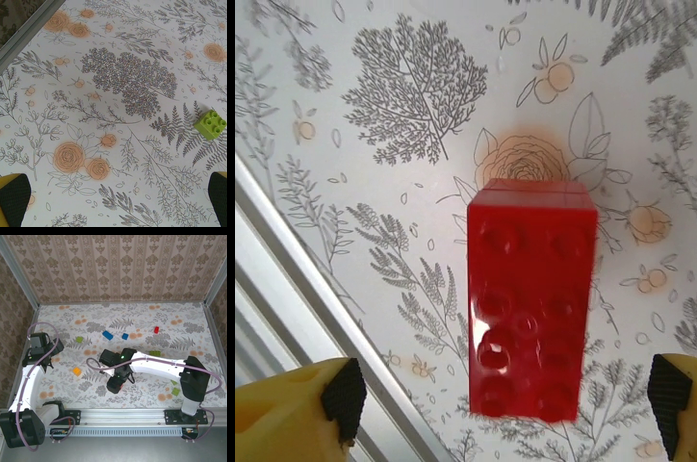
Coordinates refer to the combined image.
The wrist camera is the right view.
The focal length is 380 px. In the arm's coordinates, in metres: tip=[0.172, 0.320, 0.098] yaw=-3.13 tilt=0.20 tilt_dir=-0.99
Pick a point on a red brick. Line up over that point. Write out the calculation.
Red brick: pixel (530, 298)
Spot straight below the gripper: (509, 356)
Error right in the picture ~ 0.006 m
Error up in the picture ~ 0.017 m
Picture right, in the arm's axes = (cos(yaw), sin(yaw)) = (cos(-3.13), sin(-3.13)) = (-1.000, -0.012)
Picture up, in the arm's axes = (-sin(yaw), cos(yaw)) = (0.012, -1.000)
Move = error right * picture right + error up * picture up = 0.006 * (-1.000, -0.012) + 0.017 * (0.012, -1.000) = (-0.006, -0.017) m
New position = tip + move = (0.172, 0.320) + (-0.006, -0.017) = (0.166, 0.303) m
Distance to move = sqrt((-0.006)**2 + (-0.017)**2) = 0.018 m
Lined up already (within 0.02 m)? 0.018 < 0.02, so yes
